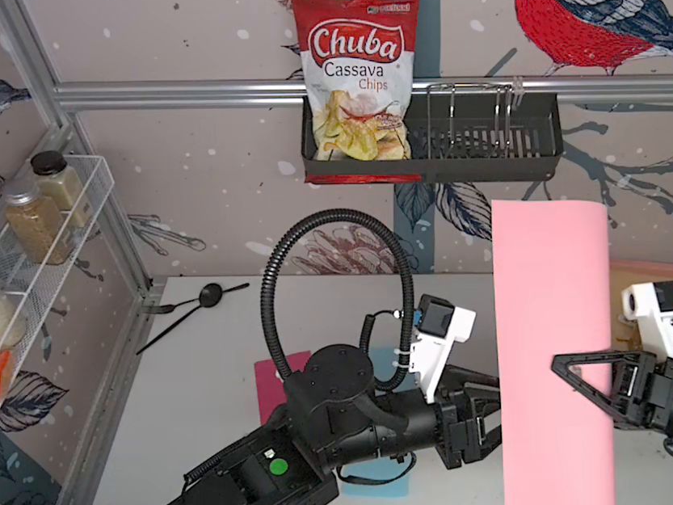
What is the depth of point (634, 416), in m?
0.526
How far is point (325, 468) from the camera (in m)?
0.501
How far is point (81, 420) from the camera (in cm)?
107.4
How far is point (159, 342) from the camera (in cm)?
113.7
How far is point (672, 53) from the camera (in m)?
0.942
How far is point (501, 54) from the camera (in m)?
0.952
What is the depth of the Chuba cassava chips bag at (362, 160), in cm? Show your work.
Endpoints: (313, 159), (411, 160)
Physical span ~ 15.0 cm
Span in pixels = sqrt((411 - 313)**2 + (160 - 159)**2) = 98 px
Focal length ~ 590 px
Distance from the camera = focal length * physical span / span in pixels = 590 * 15.0 / 98 = 90.3 cm
